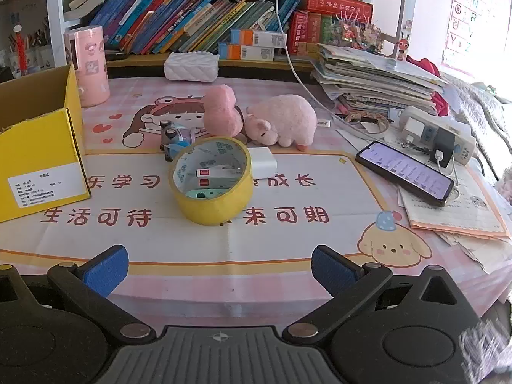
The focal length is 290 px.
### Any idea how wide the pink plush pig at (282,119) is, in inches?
3 in

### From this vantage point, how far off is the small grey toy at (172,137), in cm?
36 cm

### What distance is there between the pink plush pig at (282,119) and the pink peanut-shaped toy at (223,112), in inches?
3 in

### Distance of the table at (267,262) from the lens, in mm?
255 mm

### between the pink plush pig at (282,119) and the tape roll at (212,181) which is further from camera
the pink plush pig

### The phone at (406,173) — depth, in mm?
350 mm

